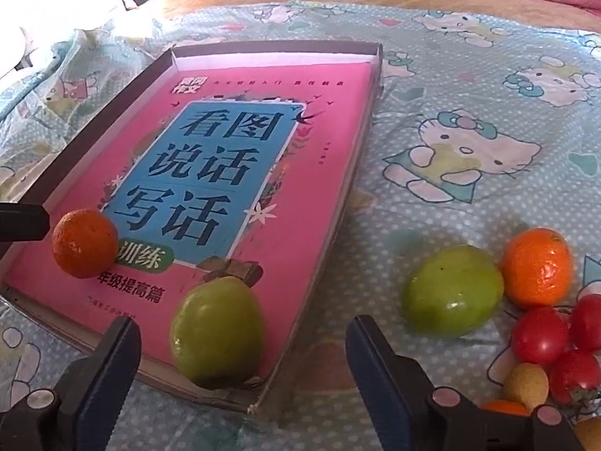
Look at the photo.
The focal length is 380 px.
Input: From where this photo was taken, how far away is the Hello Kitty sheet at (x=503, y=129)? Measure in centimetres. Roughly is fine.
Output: 24 centimetres
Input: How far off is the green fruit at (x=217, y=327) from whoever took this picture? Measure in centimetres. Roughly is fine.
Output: 15 centimetres
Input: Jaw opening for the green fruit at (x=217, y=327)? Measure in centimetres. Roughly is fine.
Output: 4 centimetres
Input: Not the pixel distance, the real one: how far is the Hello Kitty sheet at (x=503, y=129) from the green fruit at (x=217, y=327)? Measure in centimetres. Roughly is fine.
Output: 26 centimetres
